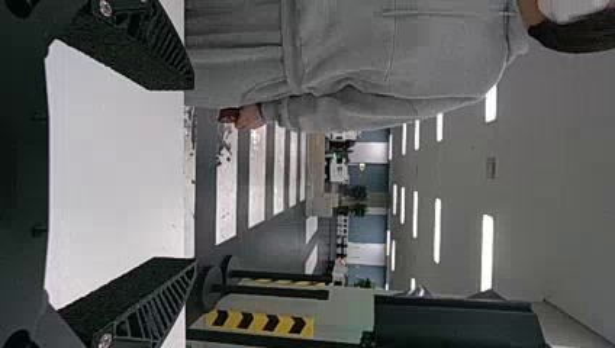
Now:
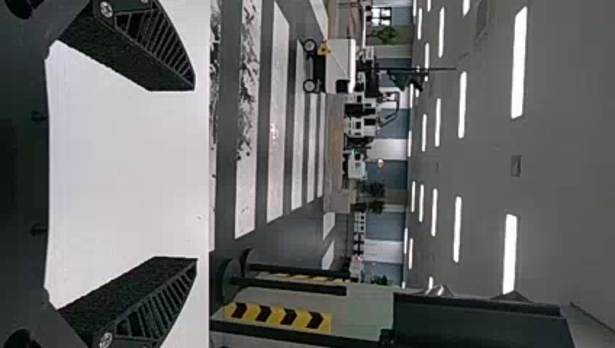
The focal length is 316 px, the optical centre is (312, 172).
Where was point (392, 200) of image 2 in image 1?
[374, 203]
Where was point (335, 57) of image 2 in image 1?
hidden
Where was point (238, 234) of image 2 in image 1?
[219, 240]
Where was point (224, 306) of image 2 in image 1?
[205, 314]
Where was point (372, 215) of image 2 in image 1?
[354, 218]
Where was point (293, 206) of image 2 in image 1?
[275, 211]
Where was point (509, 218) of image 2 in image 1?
[486, 218]
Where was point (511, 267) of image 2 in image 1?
[488, 266]
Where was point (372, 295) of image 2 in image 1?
[353, 298]
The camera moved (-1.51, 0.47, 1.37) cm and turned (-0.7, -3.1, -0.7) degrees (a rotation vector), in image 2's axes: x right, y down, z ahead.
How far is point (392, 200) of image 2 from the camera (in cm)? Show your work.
In image 1: (374, 203)
Lens distortion: small
Without the rotation = (374, 203) rotated by (0.7, 3.1, 0.7) degrees = (392, 200)
Parallax in x = 392 - 392 = 0 px, too small to triangulate
Estimated depth ≈ 1262.3 cm
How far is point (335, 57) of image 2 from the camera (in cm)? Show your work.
In image 1: hidden, so can't triangulate
Estimated depth ≈ 429.0 cm
